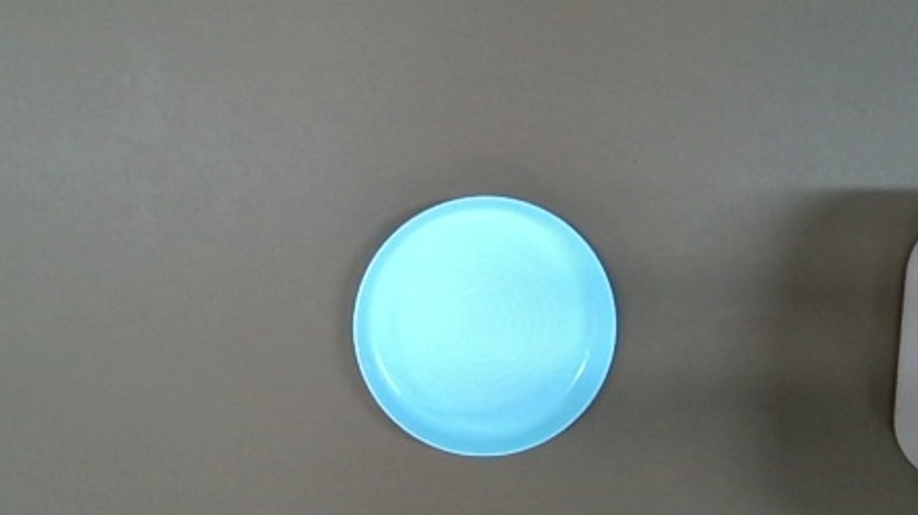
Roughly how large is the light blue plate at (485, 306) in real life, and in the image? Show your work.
Real size ≈ 18.8 cm
Edge pixels: (354, 326), (617, 326)
Apparent size = 617 - 354 = 263 px
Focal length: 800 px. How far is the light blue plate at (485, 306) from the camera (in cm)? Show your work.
Depth = focal length · real size / apparent size = 800 · 18.8 / 263 = 57.2 cm
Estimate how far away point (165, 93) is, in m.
0.568
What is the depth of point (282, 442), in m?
0.590
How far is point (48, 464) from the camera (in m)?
0.592
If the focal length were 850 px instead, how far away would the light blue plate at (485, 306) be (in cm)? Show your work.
Depth = focal length · real size / apparent size = 850 · 18.8 / 263 = 60.8 cm
